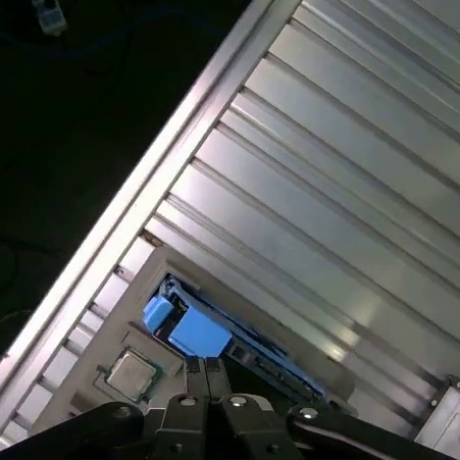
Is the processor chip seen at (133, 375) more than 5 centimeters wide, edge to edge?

no

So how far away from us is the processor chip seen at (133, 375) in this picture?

34.0 centimeters

